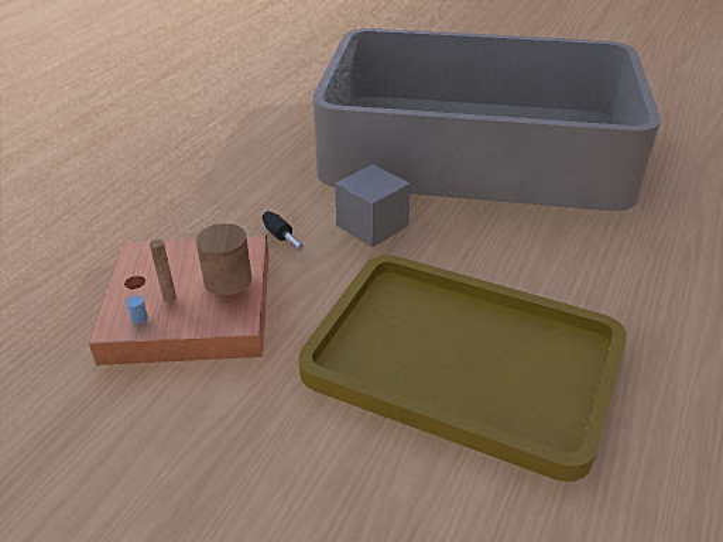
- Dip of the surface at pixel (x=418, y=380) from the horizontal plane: 0 degrees
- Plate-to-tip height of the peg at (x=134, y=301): 0.010 meters
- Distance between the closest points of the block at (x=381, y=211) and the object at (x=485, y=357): 0.020 meters
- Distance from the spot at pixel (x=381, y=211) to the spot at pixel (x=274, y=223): 0.062 meters
